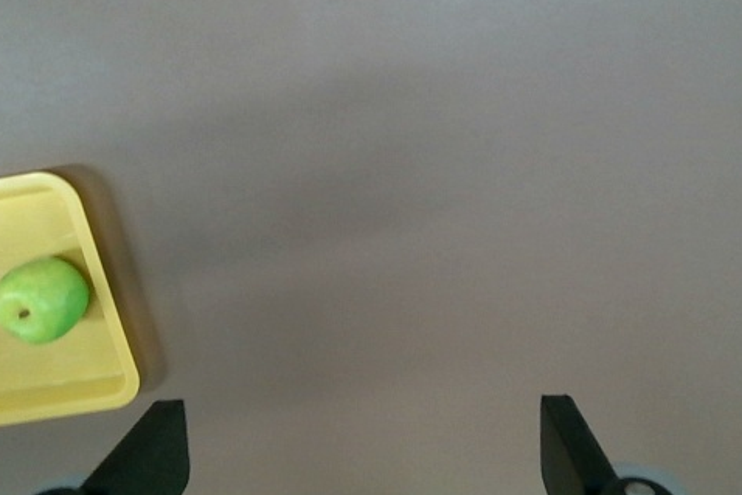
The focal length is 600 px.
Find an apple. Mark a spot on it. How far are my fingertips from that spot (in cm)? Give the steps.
Where the fingertips would meet: pixel (364, 408), depth ≈ 16.4 cm
Apple: pixel (39, 300), depth ≈ 55.9 cm
Ahead = object depth - fingertip depth = 55.9 - 16.4 = 39.5 cm
Right of the fingertips ≈ -33.1 cm
Down from the fingertips ≈ 4.4 cm
Distance = √(ahead² + right² + down²) = √(39.5² + (-33.1)² + 4.4²) = 51.7 cm
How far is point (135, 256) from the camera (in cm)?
62.3
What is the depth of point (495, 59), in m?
0.561
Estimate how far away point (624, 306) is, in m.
0.627
